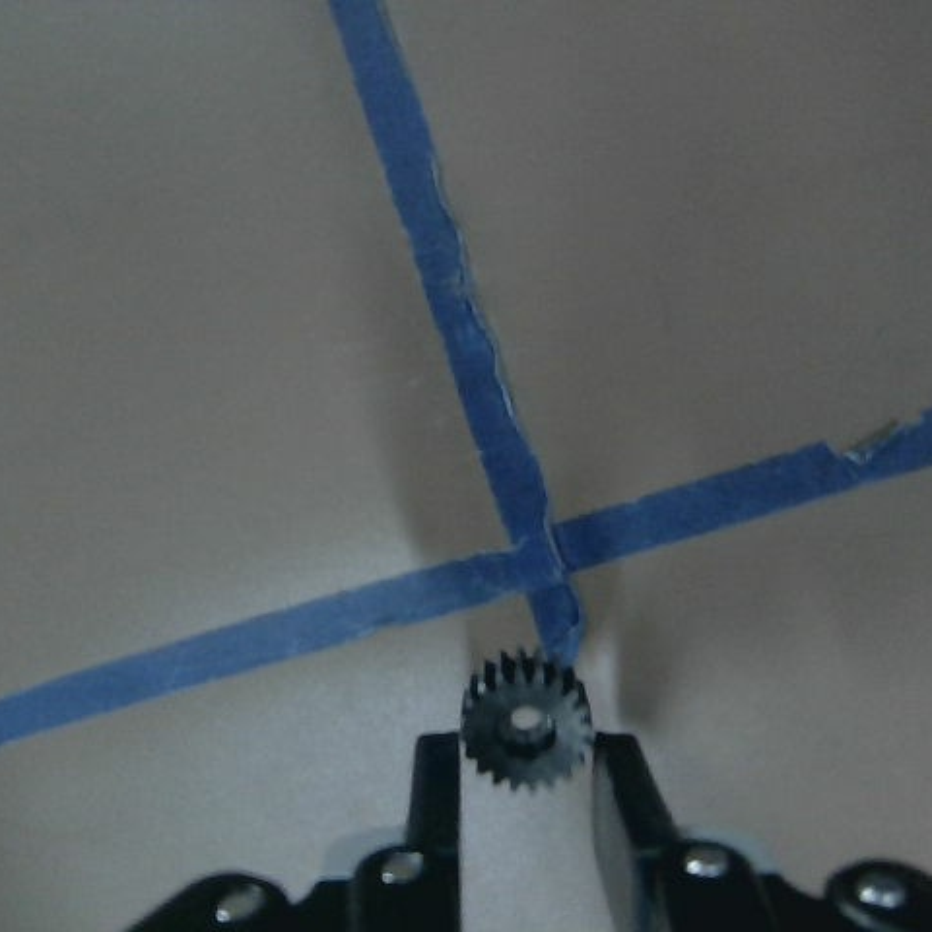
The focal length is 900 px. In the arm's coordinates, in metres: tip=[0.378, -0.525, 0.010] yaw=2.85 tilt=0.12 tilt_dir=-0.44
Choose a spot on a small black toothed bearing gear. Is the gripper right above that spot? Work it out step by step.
Small black toothed bearing gear: pixel (525, 707)
Going straight down, the gripper lands at: (525, 781)
Offset right in the picture ≈ 0.000 m
Offset up in the picture ≈ 0.014 m
Picture right, in the arm's axes = (cos(yaw), sin(yaw)) = (cos(2.85), sin(2.85)) = (-0.958, 0.287)
Picture up, in the arm's axes = (-sin(yaw), cos(yaw)) = (-0.287, -0.958)
Move = offset right · picture right + offset up · picture up = 0.000 · (-0.958, 0.287) + 0.014 · (-0.287, -0.958) = (-0.004, -0.013) m
New position = tip + move = (0.378, -0.525) + (-0.004, -0.013) = (0.374, -0.538) m
Length of the move = √((-0.004)² + (-0.013)²) = 0.014 m
Lined up (within 0.02 m)? 0.014 < 0.02, so yes
